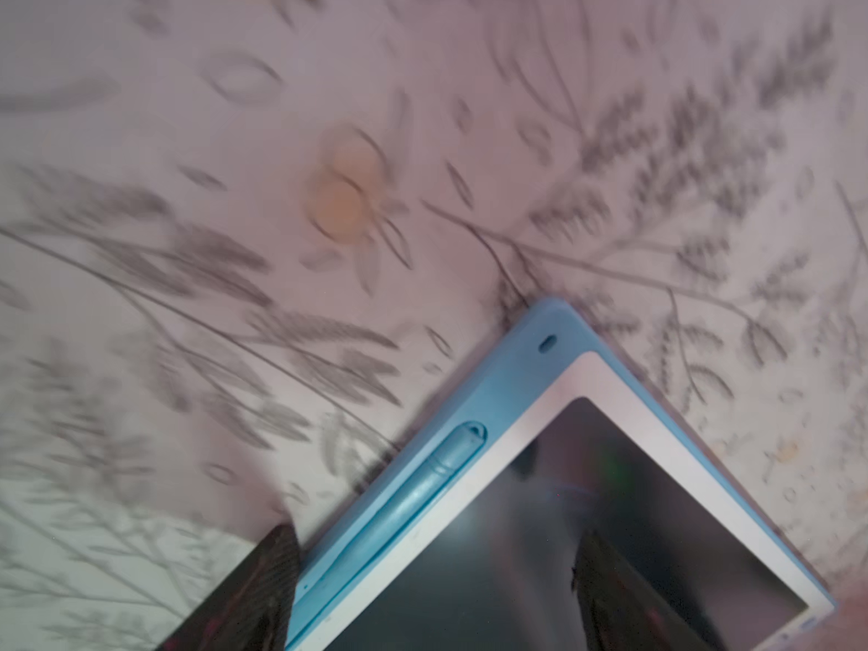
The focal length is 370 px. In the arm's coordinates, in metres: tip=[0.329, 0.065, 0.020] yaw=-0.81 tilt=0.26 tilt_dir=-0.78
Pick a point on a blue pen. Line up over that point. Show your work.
Blue pen: at (432, 476)
Going straight down, the gripper lands at: (443, 526)
Error right in the picture ≈ -0.002 m
Error up in the picture ≈ 0.017 m
Picture right, in the arm's axes = (cos(yaw), sin(yaw)) = (cos(-0.81), sin(-0.81)) = (0.689, -0.724)
Picture up, in the arm's axes = (-sin(yaw), cos(yaw)) = (0.724, 0.689)
Move = error right · picture right + error up · picture up = -0.002 · (0.689, -0.724) + 0.017 · (0.724, 0.689) = (0.011, 0.013) m
Goal = tip + move = (0.329, 0.065) + (0.011, 0.013) = (0.340, 0.078) m
Distance to move = √(0.011² + 0.013²) = 0.017 m
Lined up before the move (within 0.02 m)? 0.017 < 0.02, so yes
